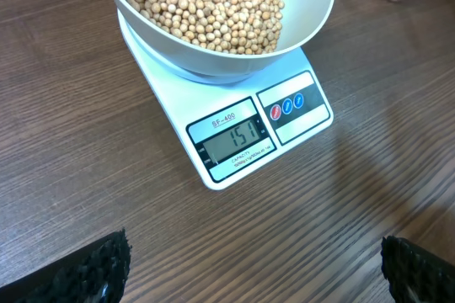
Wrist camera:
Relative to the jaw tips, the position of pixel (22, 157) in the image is higher.
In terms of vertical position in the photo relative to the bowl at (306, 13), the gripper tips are further down.
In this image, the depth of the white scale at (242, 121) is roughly 0.247 metres.
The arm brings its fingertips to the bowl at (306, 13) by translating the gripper 0.036 metres right, 0.077 metres up and 0.181 metres forward.
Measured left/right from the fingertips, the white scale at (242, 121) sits 0.018 metres left.
